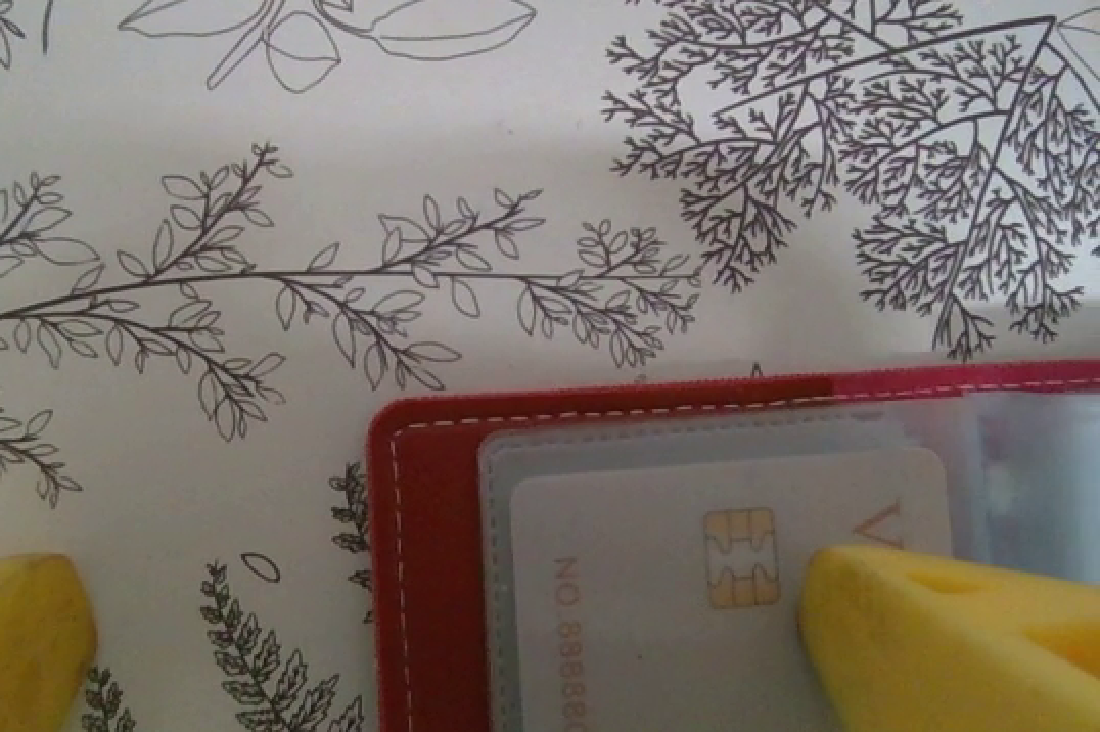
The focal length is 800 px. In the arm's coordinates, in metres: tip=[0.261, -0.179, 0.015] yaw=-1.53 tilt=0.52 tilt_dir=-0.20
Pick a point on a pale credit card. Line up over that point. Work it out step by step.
Pale credit card: at (661, 573)
Going straight down, the gripper lands at: (468, 579)
Error right in the picture ≈ 0.022 m
Error up in the picture ≈ 0.000 m
Picture right, in the arm's axes = (cos(yaw), sin(yaw)) = (cos(-1.53), sin(-1.53)) = (0.041, -0.999)
Picture up, in the arm's axes = (-sin(yaw), cos(yaw)) = (0.999, 0.041)
Move = error right * picture right + error up * picture up = 0.022 * (0.041, -0.999) + 0.000 * (0.999, 0.041) = (0.001, -0.022) m
Goal = tip + move = (0.261, -0.179) + (0.001, -0.022) = (0.262, -0.201) m
Distance to move = sqrt(0.001^2 + (-0.022)^2) = 0.022 m
Already lined up (within 0.02 m)? 0.022 >= 0.02, so no
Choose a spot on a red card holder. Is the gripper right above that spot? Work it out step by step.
Red card holder: at (426, 440)
Going straight down, the gripper lands at: (468, 579)
Error right in the picture ≈ -0.004 m
Error up in the picture ≈ 0.016 m
Picture right, in the arm's axes = (cos(yaw), sin(yaw)) = (cos(-1.53), sin(-1.53)) = (0.041, -0.999)
Picture up, in the arm's axes = (-sin(yaw), cos(yaw)) = (0.999, 0.041)
Move = error right * picture right + error up * picture up = -0.004 * (0.041, -0.999) + 0.016 * (0.999, 0.041) = (0.016, 0.005) m
Goal = tip + move = (0.261, -0.179) + (0.016, 0.005) = (0.277, -0.174) m
Distance to move = sqrt(0.016^2 + 0.005^2) = 0.017 m
Lined up (within 0.02 m)? 0.017 < 0.02, so yes
